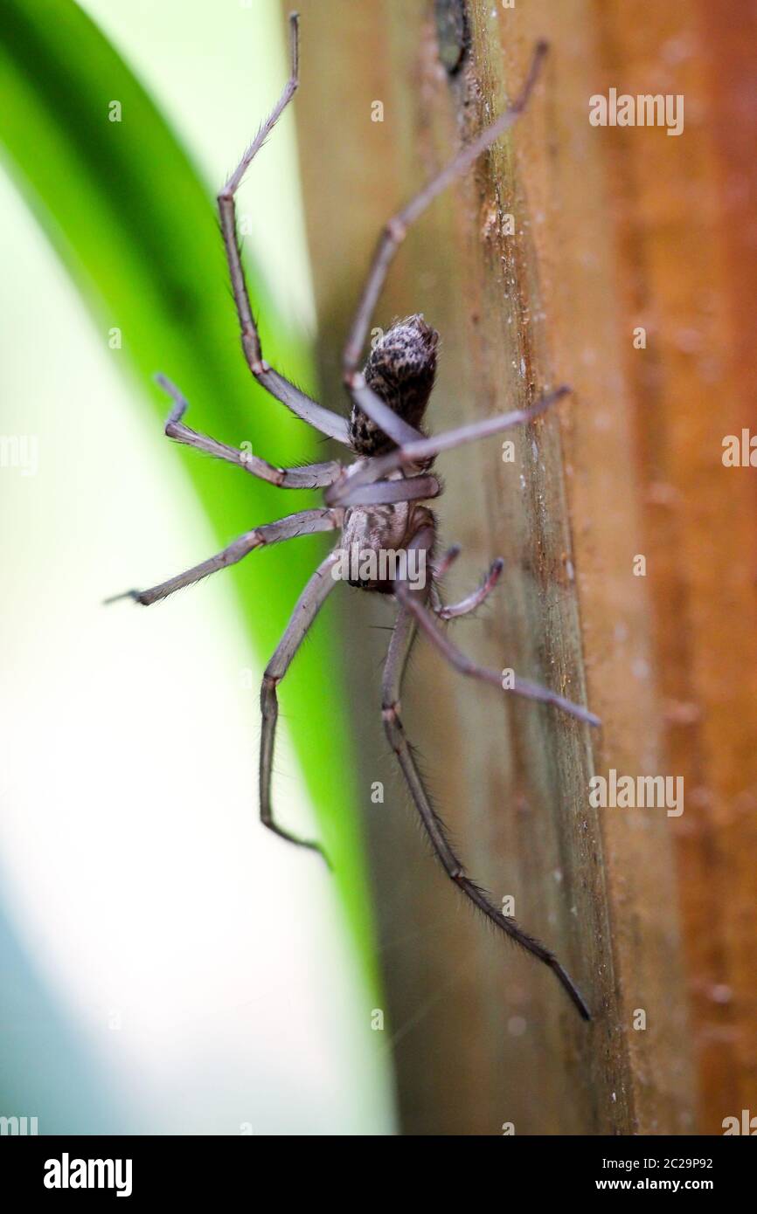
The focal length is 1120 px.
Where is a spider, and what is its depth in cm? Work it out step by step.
Position in the image: (372, 494)
Opposite edges: (292, 21), (583, 1011)
Apparent span = √((583 - 292)² + (1011 - 21)²) = 1032 px
True span ≈ 8.0 cm
Distance from the camera = focal length · true span / apparent span = 1120 · 8.0 / 1032 = 8.7 cm
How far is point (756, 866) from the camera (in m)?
0.063
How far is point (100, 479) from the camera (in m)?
0.101
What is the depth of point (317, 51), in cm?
9.8
